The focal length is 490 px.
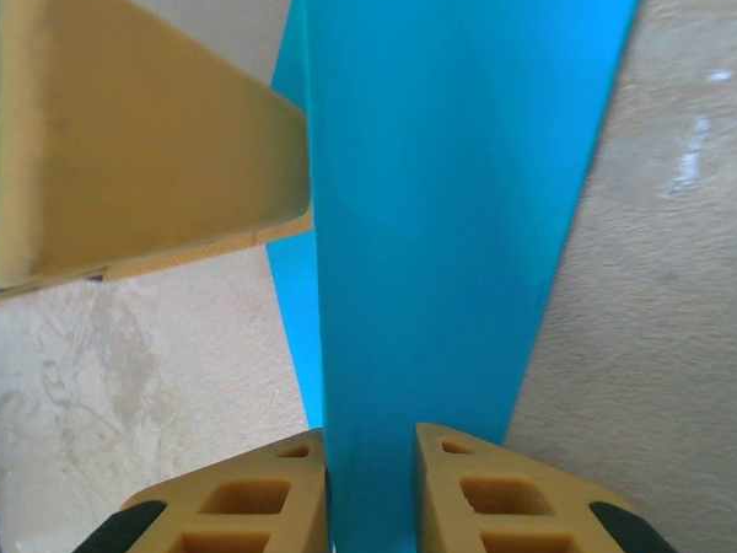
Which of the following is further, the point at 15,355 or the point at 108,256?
the point at 15,355

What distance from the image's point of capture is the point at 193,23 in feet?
0.587

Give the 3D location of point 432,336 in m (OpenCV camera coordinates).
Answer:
(0.012, 0.011, 0.089)

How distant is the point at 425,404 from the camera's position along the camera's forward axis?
89mm

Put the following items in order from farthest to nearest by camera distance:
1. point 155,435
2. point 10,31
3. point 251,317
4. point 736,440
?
point 155,435, point 251,317, point 736,440, point 10,31

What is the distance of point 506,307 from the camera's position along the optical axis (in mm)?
87

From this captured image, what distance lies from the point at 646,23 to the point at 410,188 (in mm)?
46

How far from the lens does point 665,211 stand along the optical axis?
0.073 metres

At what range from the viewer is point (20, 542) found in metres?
0.282

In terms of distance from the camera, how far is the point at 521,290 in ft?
0.282

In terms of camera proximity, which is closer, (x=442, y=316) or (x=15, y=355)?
(x=442, y=316)

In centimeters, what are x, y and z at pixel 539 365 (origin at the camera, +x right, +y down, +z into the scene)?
(3.0, 1.6, 8.5)

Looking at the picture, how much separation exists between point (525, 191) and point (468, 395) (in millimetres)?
38

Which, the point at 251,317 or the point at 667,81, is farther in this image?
the point at 251,317

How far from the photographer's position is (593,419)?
78mm

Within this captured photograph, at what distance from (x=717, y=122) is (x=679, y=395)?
0.040 m

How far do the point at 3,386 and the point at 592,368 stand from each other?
0.388 meters

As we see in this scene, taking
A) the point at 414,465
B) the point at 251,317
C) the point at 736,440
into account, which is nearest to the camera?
the point at 736,440

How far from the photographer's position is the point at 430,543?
2.76 inches

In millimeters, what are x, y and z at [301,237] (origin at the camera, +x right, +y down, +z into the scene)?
(-17, -10, 124)

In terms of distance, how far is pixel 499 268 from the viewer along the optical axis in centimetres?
8.7

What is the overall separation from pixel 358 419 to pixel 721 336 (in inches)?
2.27

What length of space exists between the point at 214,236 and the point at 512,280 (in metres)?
0.052
